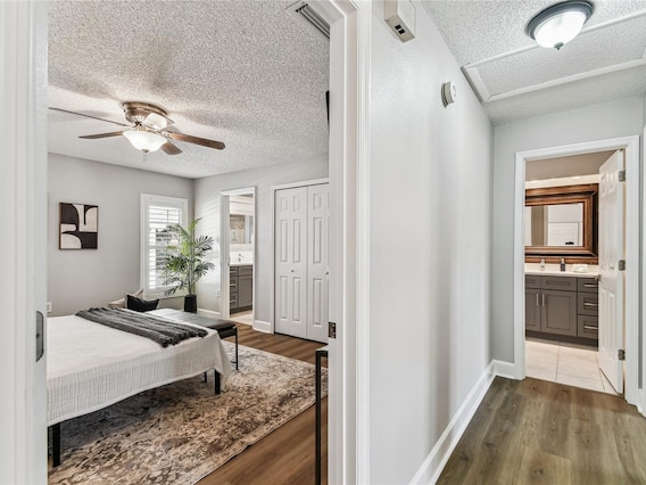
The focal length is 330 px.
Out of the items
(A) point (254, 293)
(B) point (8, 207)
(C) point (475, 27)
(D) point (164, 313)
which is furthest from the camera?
(A) point (254, 293)

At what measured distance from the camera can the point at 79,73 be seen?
235 cm

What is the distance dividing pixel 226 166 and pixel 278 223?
120cm

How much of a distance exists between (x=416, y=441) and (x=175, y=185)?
5.47 meters

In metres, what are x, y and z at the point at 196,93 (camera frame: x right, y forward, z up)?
(-1.00, 2.64, 1.17)

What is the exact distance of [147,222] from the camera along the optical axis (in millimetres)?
5303

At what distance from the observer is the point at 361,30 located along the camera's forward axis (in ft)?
3.88

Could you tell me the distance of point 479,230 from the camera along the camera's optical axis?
272cm

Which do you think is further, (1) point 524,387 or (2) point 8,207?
(1) point 524,387

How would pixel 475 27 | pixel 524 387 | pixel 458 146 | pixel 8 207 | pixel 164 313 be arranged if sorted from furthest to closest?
1. pixel 164 313
2. pixel 524 387
3. pixel 458 146
4. pixel 475 27
5. pixel 8 207

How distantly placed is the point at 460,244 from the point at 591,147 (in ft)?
5.68

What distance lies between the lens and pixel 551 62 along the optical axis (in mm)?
2140

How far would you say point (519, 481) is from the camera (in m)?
1.74

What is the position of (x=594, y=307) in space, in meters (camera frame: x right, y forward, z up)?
(3.32, 3.83, -0.80)

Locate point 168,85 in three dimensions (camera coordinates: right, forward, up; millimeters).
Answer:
(-1146, 2507, 1171)

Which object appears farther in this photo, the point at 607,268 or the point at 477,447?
the point at 607,268

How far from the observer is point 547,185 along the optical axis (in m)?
4.65

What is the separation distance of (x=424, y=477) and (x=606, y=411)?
1841 millimetres

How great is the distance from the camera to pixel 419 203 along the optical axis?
5.39ft

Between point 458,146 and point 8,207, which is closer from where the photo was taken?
point 8,207

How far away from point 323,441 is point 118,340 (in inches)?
67.3

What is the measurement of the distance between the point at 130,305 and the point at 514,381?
168 inches

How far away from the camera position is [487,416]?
94.8 inches
